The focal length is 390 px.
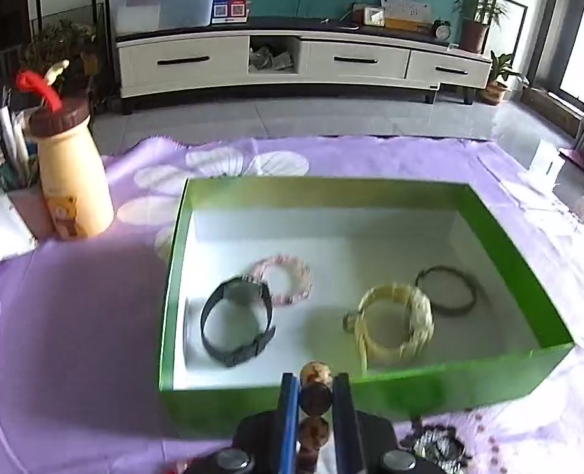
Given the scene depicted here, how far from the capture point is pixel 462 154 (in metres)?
0.596

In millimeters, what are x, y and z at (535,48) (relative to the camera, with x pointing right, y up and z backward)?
(1769, 1482, -2292)

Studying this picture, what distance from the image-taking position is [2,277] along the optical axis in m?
0.326

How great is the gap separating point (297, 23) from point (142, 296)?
1.842 meters

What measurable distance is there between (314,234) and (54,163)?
0.268 metres

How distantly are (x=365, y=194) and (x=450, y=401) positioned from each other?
205 millimetres

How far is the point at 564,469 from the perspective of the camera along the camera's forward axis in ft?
0.685

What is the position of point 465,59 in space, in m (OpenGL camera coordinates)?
(0.982, 1.066, -1.963)

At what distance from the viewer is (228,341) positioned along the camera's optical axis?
0.292 metres

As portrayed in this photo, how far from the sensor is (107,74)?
163.9 cm

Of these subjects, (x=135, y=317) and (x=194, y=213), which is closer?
(x=135, y=317)

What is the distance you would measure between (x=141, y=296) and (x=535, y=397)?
351mm

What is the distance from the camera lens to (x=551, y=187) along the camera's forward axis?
1.560 m

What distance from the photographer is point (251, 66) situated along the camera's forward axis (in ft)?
5.844

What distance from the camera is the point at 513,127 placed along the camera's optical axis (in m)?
2.094

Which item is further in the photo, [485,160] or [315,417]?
[485,160]

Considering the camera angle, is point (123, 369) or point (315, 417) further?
point (123, 369)

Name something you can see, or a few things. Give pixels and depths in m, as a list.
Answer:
- black watch [237,319]: 0.309 m
